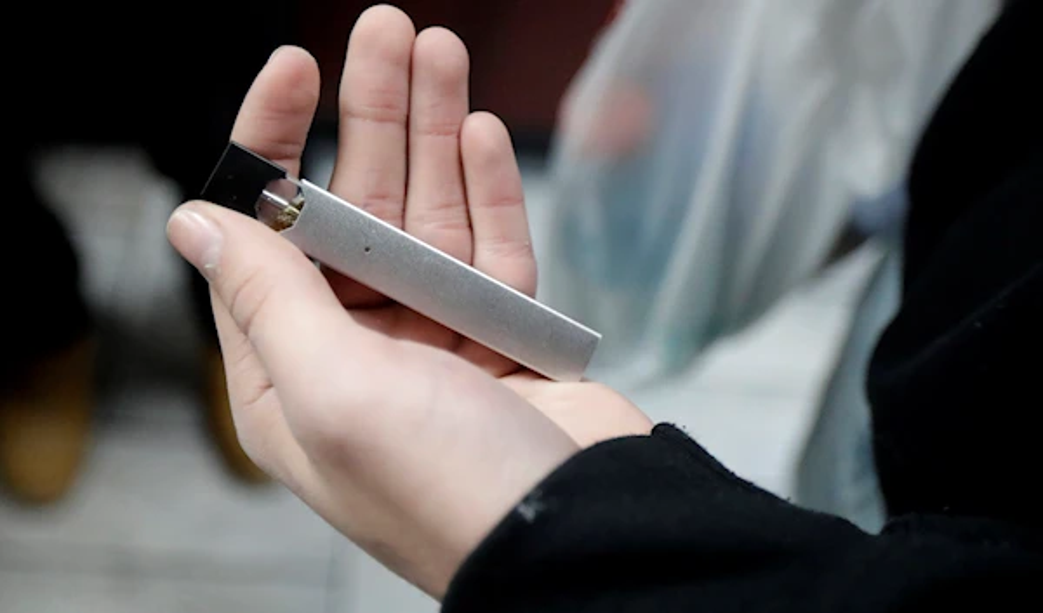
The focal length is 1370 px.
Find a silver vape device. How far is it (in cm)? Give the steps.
Pixel: (404, 268)
Opposite edges: (216, 167), (588, 362)
Apparent span = sqrt((588 - 216)^2 + (362 - 167)^2) = 420 px
Actual span: about 9.3 cm
Distance = focal length * actual span / apparent span = 1370 * 9.3 / 420 = 30.3 cm
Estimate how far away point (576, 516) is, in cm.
24.3
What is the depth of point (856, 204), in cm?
43.4
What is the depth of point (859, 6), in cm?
40.2
